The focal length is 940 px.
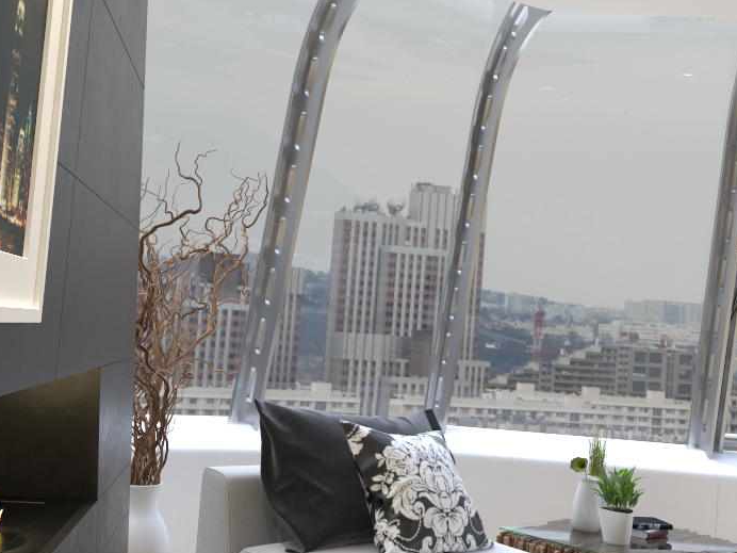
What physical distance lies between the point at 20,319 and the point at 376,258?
419 cm

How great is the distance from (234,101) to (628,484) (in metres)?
2.81

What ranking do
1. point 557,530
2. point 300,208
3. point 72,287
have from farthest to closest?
1. point 300,208
2. point 557,530
3. point 72,287

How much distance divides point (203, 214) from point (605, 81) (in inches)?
97.1

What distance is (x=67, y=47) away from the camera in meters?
1.74

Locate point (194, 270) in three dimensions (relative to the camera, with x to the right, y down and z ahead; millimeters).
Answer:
(-964, -35, 5260)

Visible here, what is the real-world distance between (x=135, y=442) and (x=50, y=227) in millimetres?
2536

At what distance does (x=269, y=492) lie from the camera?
3837mm

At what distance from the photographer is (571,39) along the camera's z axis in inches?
213

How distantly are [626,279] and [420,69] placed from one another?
71.9 inches

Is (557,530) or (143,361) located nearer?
(143,361)

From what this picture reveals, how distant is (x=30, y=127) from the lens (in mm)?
1592

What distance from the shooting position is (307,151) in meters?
5.06

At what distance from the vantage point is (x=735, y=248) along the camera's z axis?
5.40 m

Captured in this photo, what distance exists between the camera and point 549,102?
18.5 feet

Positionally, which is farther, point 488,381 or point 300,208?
point 488,381

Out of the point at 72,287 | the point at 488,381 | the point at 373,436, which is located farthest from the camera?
the point at 488,381

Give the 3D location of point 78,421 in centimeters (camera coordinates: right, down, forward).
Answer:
(-82, 41, 269)

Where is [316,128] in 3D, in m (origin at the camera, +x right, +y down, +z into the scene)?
(-0.27, -0.78, 5.01)

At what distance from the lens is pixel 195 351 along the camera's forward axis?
5.40 meters

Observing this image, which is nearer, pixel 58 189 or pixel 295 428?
pixel 58 189

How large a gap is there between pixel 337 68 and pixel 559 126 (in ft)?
4.65

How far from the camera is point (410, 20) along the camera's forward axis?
5.22 metres
